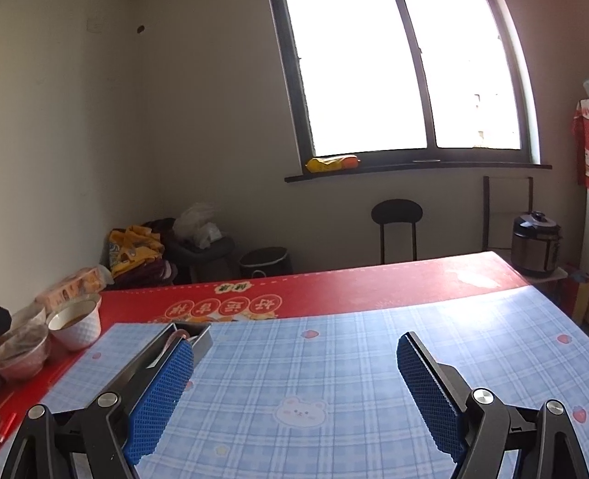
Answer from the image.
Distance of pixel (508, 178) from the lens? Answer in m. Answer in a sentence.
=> I'd estimate 1.208 m.
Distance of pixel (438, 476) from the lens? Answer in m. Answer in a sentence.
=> I'd estimate 0.175 m.
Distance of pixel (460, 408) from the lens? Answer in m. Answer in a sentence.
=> I'd estimate 0.058 m.
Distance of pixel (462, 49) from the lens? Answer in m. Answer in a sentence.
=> I'd estimate 1.175 m.
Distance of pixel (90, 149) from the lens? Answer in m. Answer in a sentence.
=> I'd estimate 0.986 m.
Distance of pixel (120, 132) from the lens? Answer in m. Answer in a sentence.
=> I'd estimate 1.189 m.
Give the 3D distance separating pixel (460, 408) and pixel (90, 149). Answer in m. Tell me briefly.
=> Around 1.408 m, point to point.
